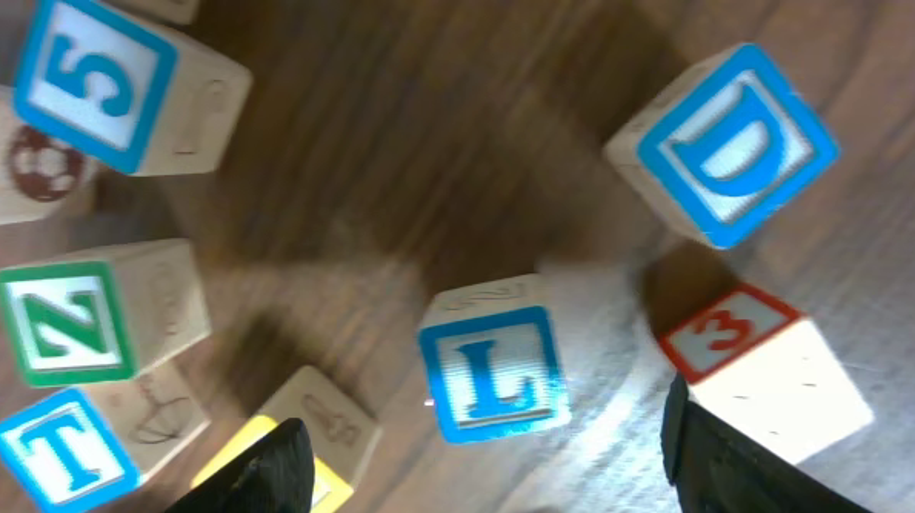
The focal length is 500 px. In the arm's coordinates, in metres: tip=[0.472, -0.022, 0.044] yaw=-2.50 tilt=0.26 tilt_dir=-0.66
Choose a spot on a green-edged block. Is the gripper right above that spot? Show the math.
Green-edged block: pixel (62, 309)
Where the gripper would land: (485, 409)
Gap right in the image ≈ -0.100 m
Gap up in the image ≈ 0.022 m
Image right, in the arm's axes = (cos(yaw), sin(yaw)) = (cos(-2.50), sin(-2.50)) = (-0.801, -0.598)
Image up, in the arm's axes = (-sin(yaw), cos(yaw)) = (0.598, -0.801)
Move = gap right · image right + gap up · image up = -0.100 · (-0.801, -0.598) + 0.022 · (0.598, -0.801) = (0.093, 0.042) m
Target = tip + move = (0.472, -0.022) + (0.093, 0.042) = (0.565, 0.020) m
Distance to move = √(0.093² + 0.042²) = 0.102 m
Lined up (within 0.02 m)? 0.102 ≥ 0.02, so no
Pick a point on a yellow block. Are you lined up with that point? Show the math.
Yellow block: pixel (332, 490)
Where the gripper would land: (485, 409)
Gap right in the image ≈ -0.038 m
Gap up in the image ≈ -0.024 m
Image right, in the arm's axes = (cos(yaw), sin(yaw)) = (cos(-2.50), sin(-2.50)) = (-0.801, -0.598)
Image up, in the arm's axes = (-sin(yaw), cos(yaw)) = (0.598, -0.801)
Move = gap right · image right + gap up · image up = -0.038 · (-0.801, -0.598) + (-0.024) · (0.598, -0.801) = (0.016, 0.042) m
Target = tip + move = (0.472, -0.022) + (0.016, 0.042) = (0.488, 0.020) m
Distance to move = √(0.016² + 0.042²) = 0.045 m
Lined up (within 0.02 m)? 0.045 ≥ 0.02, so no
